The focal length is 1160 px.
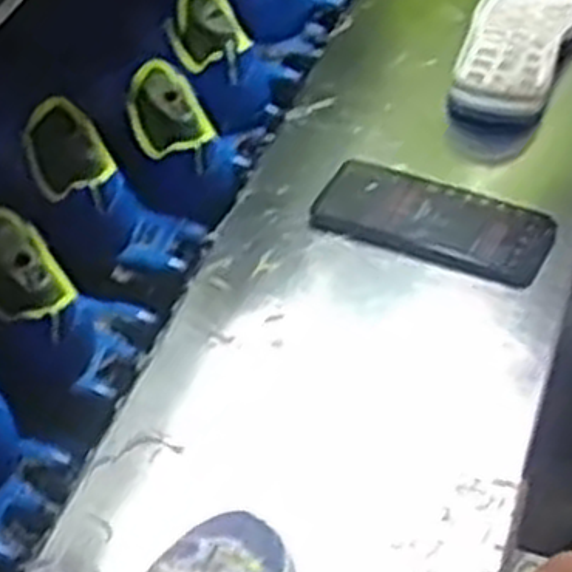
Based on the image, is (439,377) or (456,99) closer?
(439,377)

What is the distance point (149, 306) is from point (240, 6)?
1.133 feet

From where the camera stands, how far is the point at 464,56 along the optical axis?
936 mm

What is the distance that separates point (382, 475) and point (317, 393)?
77 mm

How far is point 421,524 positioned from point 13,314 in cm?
28.7

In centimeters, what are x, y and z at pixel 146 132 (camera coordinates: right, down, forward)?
(-10.5, -11.3, 88.0)

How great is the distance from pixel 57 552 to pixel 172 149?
0.355 m

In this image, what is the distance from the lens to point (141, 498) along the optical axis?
64.5cm

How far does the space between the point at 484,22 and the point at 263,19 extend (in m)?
0.204

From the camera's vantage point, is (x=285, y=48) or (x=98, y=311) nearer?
(x=98, y=311)

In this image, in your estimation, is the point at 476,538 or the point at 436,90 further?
the point at 436,90

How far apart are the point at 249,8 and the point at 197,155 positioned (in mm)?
245

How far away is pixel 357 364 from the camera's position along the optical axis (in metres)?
0.738

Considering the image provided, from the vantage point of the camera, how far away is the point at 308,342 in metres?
0.740

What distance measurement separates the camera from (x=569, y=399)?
985mm

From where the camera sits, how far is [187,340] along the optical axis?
740mm

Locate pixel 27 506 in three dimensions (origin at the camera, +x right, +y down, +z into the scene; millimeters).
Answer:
(-156, 132, 679)

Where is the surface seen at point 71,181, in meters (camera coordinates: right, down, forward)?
(-0.152, -0.073, 0.827)

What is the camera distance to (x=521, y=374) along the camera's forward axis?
731mm

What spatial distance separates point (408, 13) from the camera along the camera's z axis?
110.0 centimetres

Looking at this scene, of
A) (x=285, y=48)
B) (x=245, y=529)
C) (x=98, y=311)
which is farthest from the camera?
(x=285, y=48)

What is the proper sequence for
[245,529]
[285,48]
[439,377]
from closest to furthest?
[245,529]
[439,377]
[285,48]

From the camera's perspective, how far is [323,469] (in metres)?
0.665
